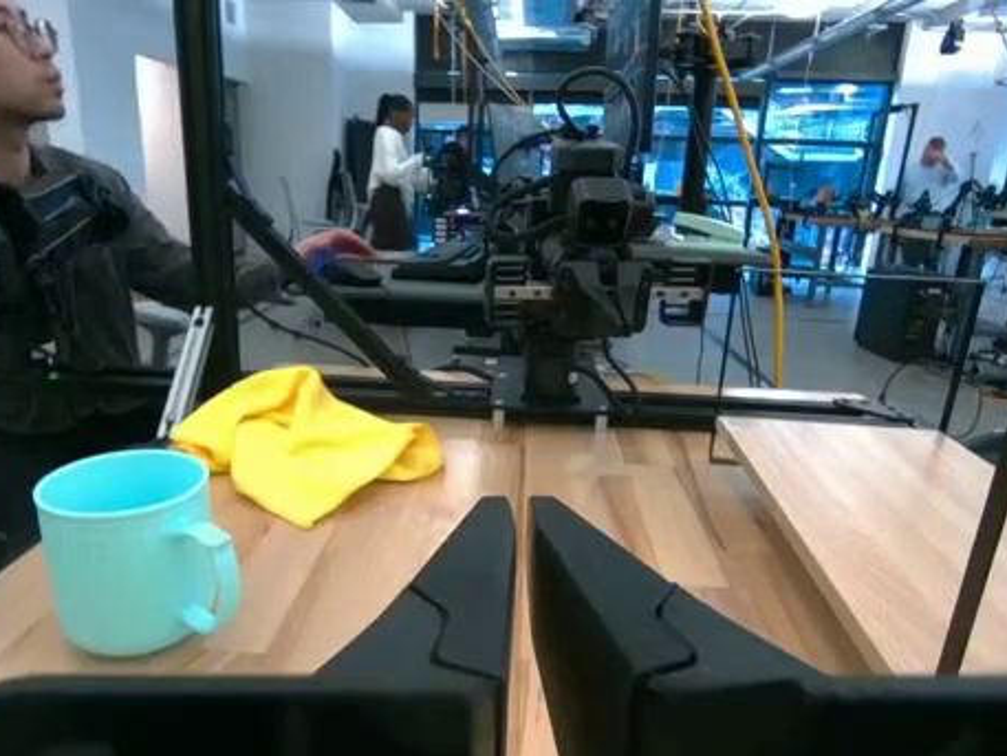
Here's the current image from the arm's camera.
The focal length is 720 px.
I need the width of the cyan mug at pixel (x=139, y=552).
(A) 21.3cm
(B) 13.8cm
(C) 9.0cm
(C) 9.0cm
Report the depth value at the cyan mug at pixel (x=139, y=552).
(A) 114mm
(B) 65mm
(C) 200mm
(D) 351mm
(D) 351mm
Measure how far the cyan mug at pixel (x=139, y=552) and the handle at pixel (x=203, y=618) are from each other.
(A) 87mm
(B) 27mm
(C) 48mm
(C) 48mm
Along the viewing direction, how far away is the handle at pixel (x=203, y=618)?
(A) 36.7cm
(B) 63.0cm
(A) 36.7cm
